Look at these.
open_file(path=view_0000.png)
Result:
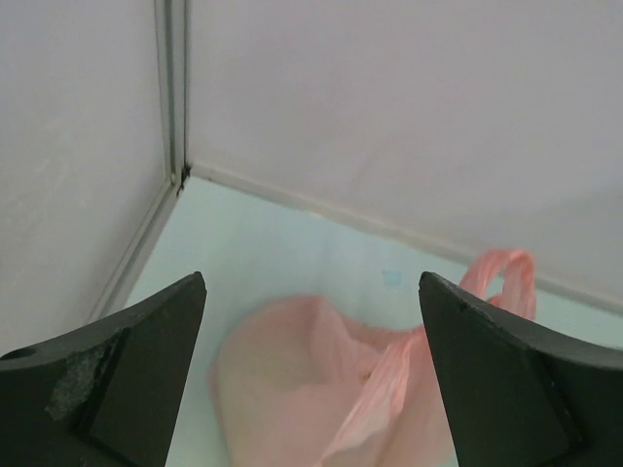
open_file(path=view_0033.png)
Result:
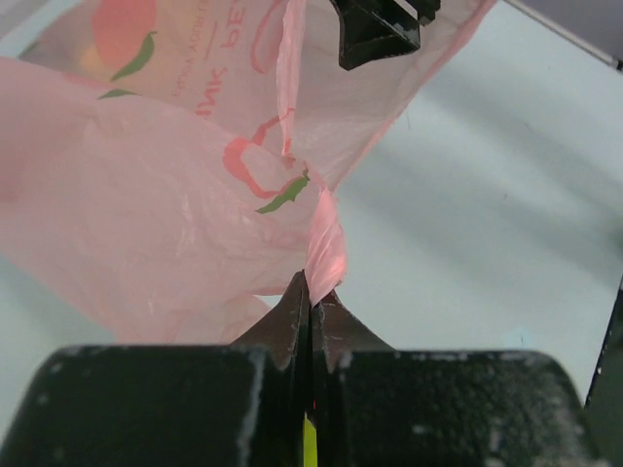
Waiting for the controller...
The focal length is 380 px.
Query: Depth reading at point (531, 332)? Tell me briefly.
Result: Its depth is about 15.7 inches.
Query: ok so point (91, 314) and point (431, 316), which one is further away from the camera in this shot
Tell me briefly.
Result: The more distant is point (431, 316).
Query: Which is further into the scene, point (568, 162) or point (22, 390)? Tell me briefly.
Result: Point (568, 162), it's more distant.
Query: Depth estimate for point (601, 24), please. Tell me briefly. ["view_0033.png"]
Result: 22.1 inches, roughly.
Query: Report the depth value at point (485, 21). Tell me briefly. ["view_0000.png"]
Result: Point (485, 21) sits about 15.6 inches away.
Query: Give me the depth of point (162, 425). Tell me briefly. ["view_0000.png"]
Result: Somewhere near 4.4 inches.
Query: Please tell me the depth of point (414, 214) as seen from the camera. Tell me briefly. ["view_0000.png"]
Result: Roughly 25.4 inches from the viewpoint.
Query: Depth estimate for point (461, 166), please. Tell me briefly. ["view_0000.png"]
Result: 21.7 inches.
